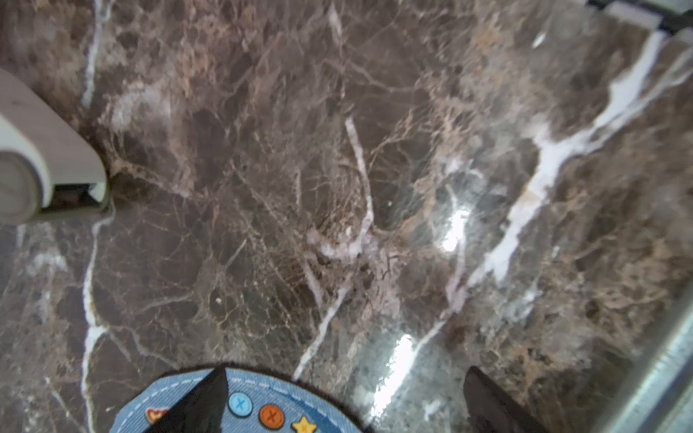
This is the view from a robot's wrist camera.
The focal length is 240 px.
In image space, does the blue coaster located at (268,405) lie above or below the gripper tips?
below
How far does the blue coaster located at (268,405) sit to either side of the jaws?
4.3 cm left
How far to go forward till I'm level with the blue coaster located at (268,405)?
0.8 cm
